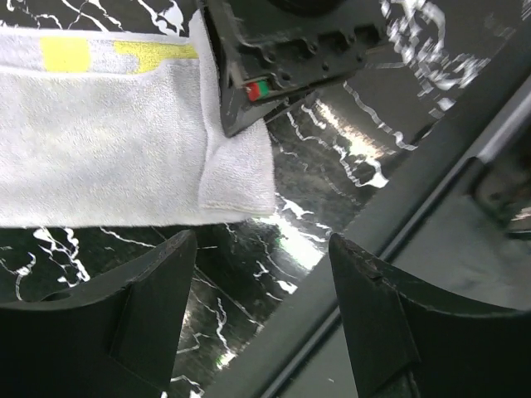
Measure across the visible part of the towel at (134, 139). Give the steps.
Actual span ≈ 13.7 cm
Endpoints: (132, 34), (137, 225)
Span in pixels = √((137 − 132)² + (225 − 34)²) = 191 px
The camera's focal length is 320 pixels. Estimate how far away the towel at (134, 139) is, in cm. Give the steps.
Depth = focal length × actual span / span in pixels = 320 × 13.7 / 191 = 23.0 cm
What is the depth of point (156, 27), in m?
0.232
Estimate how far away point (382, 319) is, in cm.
8.8
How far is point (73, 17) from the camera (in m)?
0.226
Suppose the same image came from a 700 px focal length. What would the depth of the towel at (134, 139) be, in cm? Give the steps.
Depth = focal length × actual span / span in pixels = 700 × 13.7 / 191 = 50.2 cm
